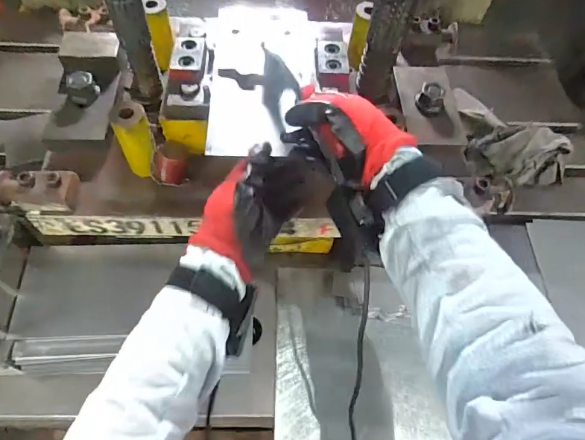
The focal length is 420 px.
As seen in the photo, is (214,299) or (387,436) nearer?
(214,299)

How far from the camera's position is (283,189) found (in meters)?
0.491

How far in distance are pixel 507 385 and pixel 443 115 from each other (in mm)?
409

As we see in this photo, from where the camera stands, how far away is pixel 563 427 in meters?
0.230

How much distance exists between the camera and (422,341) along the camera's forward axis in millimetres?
318

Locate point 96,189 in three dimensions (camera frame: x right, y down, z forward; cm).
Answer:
(-24.5, -3.8, 51.5)

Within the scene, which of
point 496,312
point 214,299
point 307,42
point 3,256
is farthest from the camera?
point 307,42

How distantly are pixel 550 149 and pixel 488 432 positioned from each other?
1.908 ft

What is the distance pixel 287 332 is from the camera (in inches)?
22.75

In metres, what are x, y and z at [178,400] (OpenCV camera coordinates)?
(-0.084, 0.133, 0.302)

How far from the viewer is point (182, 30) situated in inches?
22.01

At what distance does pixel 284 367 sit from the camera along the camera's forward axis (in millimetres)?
556

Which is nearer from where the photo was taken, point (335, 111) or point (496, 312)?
point (496, 312)

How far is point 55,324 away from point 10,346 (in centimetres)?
6.1

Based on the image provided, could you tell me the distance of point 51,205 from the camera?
48.7cm

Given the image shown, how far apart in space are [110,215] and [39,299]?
0.131 meters

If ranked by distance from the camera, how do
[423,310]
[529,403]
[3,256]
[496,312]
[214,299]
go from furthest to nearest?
[3,256] → [214,299] → [423,310] → [496,312] → [529,403]

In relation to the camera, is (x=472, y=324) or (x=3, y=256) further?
(x=3, y=256)

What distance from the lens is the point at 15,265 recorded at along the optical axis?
507 mm

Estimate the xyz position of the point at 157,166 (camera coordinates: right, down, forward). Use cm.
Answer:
(-16.8, -6.6, 51.5)

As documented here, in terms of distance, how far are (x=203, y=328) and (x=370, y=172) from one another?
193mm

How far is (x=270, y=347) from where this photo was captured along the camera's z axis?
0.568 metres

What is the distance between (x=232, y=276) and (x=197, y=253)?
0.036 meters
